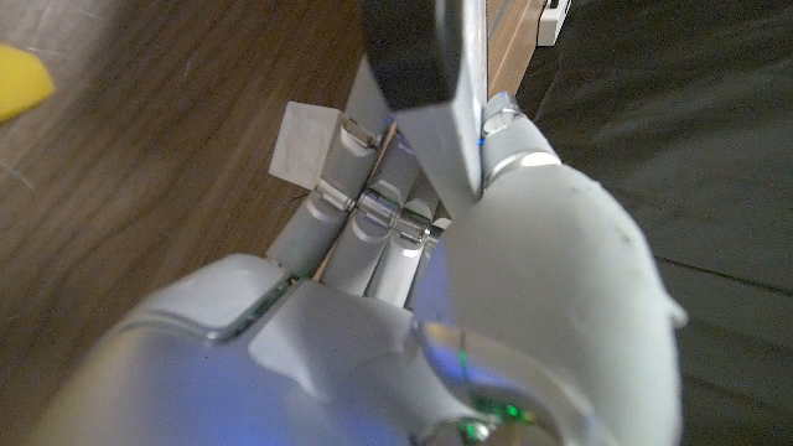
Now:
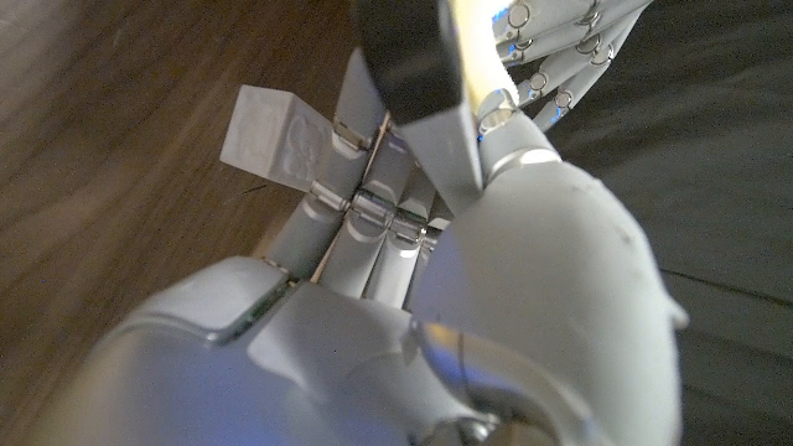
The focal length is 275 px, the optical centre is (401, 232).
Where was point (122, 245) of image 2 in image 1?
[188, 254]
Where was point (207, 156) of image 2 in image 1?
[258, 170]
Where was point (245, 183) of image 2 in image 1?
[289, 193]
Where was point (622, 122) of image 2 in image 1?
[653, 115]
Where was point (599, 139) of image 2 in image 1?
[627, 133]
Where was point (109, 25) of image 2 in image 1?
[182, 58]
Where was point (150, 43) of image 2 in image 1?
[214, 71]
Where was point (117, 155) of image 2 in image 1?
[186, 174]
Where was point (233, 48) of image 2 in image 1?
[281, 68]
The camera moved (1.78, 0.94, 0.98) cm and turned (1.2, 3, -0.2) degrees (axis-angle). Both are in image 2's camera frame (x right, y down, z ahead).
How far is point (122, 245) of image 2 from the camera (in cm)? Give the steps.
Match in image 1: (188, 254)
Lens distortion: small
Without the rotation = (188, 254) rotated by (-1.2, -3, 0.2) degrees = (163, 260)
Parallax in x = 163 - 122 = 41 px
Pixels from centre = 163 - 401 = -238 px
Depth = (focal length * move right - pixels from centre * move ahead) / parallax = (275 * 1.78 - (-238) * 0.98) / 41 = (489.5 - (-233.24)) / 41 = 722.74 / 41 = 17.6 cm
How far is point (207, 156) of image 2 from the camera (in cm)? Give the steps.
Match in image 1: (258, 170)
Lens distortion: small
Without the rotation = (258, 170) rotated by (-1.2, -3, 0.2) degrees = (240, 174)
Parallax in x = 240 - 207 = 33 px
Pixels from centre = 240 - 401 = -161 px
Depth = (focal length * move right - pixels from centre * move ahead) / parallax = (275 * 1.78 - (-161) * 0.98) / 33 = (489.5 - (-157.78)) / 33 = 647.28 / 33 = 19.6 cm
